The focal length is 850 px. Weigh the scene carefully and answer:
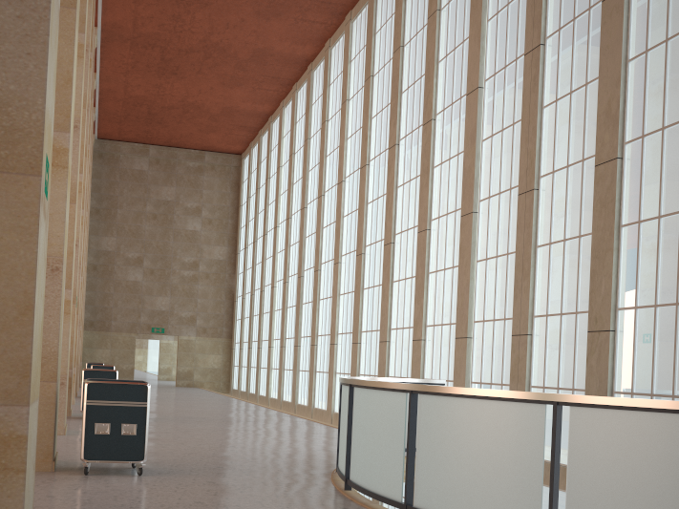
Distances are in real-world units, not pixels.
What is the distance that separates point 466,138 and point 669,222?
960 cm

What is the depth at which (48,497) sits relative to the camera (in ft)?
36.1

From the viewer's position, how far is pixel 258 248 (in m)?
55.3

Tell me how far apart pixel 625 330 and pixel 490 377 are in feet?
19.1

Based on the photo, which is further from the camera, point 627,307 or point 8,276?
point 627,307

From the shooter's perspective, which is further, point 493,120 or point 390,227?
point 390,227

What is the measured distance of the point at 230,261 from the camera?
205 feet

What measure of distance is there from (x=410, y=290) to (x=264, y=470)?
46.4 ft

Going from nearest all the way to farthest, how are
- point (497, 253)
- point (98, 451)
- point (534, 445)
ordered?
point (534, 445) → point (98, 451) → point (497, 253)

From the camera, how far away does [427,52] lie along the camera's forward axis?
2850 cm

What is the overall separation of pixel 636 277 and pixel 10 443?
12867 mm

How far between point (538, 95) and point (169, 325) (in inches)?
1738

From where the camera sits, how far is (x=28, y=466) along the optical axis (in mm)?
7527

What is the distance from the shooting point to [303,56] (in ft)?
143

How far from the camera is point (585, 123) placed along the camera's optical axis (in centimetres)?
1910

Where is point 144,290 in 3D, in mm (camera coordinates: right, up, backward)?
(-14010, -2605, -60565)

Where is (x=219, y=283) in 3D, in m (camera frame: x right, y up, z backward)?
(-8.86, -2.12, -62.18)

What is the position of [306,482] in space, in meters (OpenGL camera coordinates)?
(-0.55, -3.77, -13.67)

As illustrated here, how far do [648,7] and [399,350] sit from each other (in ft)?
47.9

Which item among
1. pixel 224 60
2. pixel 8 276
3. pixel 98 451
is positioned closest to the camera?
pixel 8 276

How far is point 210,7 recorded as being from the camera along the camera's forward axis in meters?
38.1

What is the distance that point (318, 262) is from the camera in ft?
130

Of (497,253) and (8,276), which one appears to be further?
(497,253)
